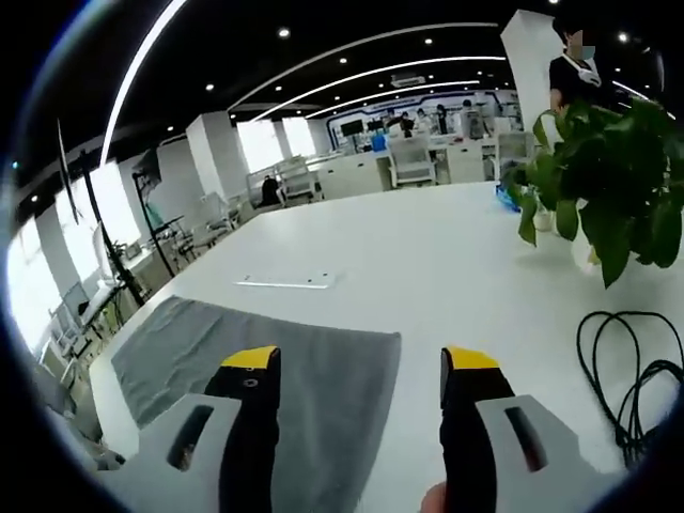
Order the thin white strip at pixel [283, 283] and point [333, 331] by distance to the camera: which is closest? point [333, 331]
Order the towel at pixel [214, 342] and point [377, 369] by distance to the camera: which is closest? point [377, 369]
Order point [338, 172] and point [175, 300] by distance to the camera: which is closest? point [175, 300]
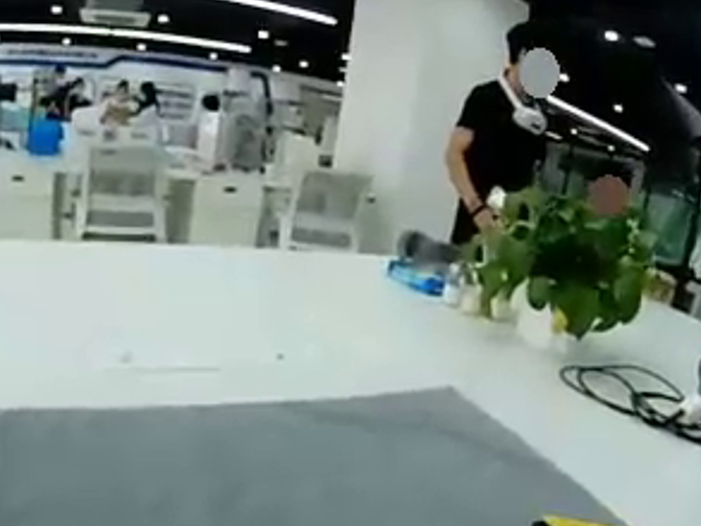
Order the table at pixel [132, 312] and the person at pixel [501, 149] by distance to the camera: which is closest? table
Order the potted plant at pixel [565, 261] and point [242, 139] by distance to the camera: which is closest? potted plant at pixel [565, 261]
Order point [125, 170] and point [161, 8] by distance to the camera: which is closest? point [125, 170]
